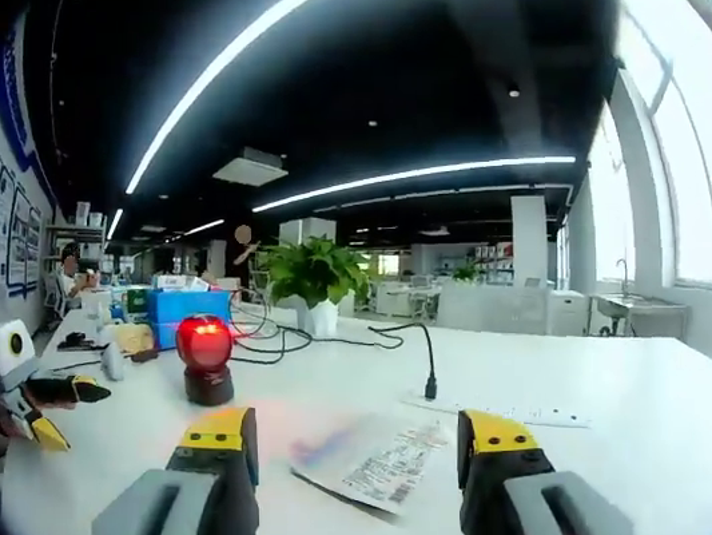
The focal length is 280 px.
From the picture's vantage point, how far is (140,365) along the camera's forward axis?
450mm

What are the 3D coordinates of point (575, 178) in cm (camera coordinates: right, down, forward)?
(354.7, -150.6, 344.8)

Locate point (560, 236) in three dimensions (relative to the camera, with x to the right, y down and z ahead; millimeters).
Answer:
(4230, -700, 4767)

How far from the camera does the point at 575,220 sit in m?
4.015

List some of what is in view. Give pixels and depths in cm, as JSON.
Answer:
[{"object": "power strip", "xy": [551, 416], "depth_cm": 28.1}, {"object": "sheet goods", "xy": [368, 454], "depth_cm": 24.4}, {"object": "potted plant", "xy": [313, 274], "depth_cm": 83.4}, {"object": "blue bin", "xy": [179, 306], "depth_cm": 60.5}]

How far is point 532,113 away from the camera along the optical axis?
7.589ft

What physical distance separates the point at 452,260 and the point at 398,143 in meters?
2.460

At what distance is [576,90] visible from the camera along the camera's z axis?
1711 millimetres

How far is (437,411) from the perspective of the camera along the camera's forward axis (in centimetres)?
35.7

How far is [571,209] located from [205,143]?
21.047 ft

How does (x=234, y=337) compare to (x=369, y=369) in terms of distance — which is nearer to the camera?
(x=369, y=369)

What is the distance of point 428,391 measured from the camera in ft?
1.300

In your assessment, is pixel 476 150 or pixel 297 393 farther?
pixel 476 150

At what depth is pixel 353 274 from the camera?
2.756 ft

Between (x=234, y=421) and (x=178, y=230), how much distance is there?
6680mm

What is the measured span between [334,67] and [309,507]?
9.252 ft

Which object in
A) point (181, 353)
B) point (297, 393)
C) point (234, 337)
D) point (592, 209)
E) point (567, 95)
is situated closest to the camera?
point (181, 353)

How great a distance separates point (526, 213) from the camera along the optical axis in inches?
171.61
